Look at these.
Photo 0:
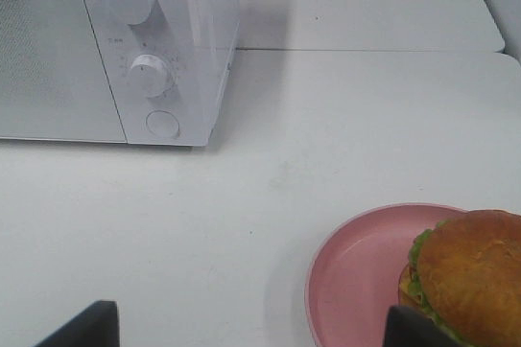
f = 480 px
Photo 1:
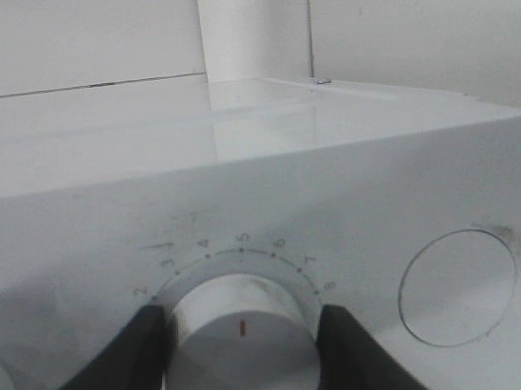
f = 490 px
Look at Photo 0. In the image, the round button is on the left.
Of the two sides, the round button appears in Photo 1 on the right.
